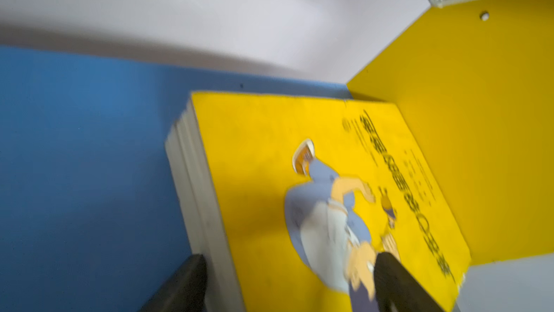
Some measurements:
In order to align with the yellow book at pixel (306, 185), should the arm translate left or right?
right
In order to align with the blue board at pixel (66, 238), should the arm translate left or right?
left
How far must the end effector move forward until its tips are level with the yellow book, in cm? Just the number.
3
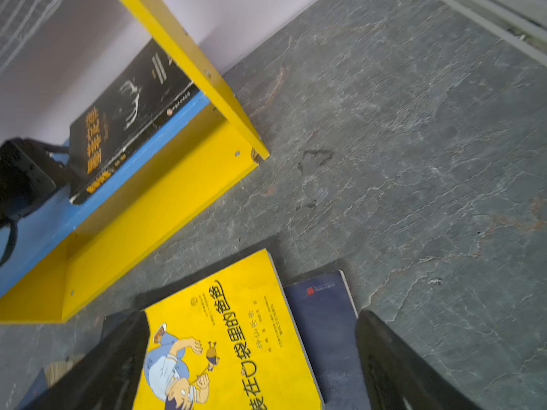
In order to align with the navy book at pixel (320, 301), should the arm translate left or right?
right
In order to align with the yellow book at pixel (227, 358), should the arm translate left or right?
left
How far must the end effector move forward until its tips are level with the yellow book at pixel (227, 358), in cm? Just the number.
9
